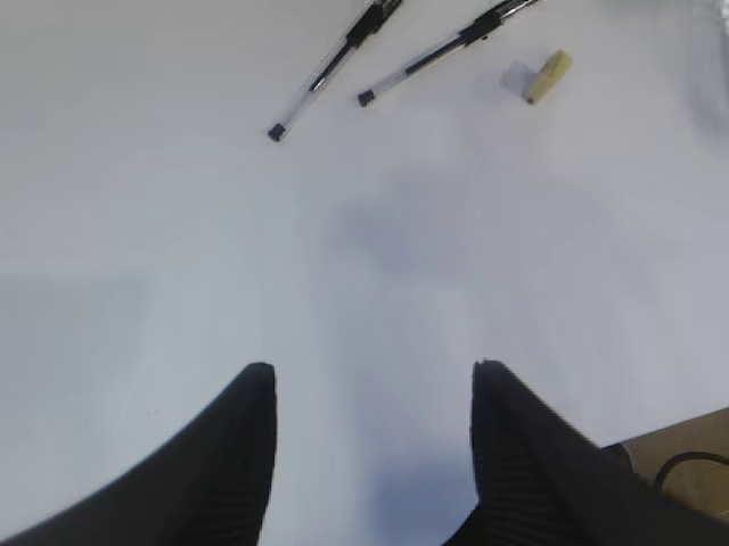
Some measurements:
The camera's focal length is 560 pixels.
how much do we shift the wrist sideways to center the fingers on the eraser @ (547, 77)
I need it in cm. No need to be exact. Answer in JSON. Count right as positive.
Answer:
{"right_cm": 11}
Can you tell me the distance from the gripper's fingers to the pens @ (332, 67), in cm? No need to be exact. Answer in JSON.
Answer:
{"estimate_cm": 29}
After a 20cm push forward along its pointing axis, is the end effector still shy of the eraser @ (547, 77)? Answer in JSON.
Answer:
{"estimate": true}
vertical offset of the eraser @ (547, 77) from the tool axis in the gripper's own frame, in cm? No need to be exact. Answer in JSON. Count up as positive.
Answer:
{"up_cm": 5}
